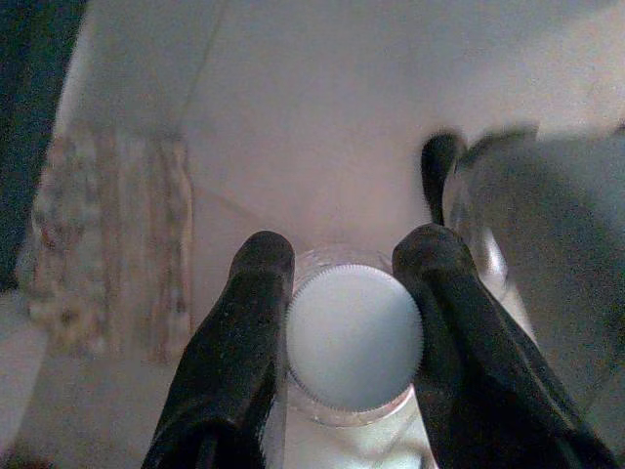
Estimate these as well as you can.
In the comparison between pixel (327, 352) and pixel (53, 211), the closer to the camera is pixel (327, 352).
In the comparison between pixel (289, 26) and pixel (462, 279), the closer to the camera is pixel (462, 279).
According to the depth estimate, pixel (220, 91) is 0.58 metres from the camera.
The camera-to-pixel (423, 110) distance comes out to 0.57 metres.
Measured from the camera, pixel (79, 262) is 0.60 metres away.
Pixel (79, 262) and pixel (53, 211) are 0.08 metres apart.
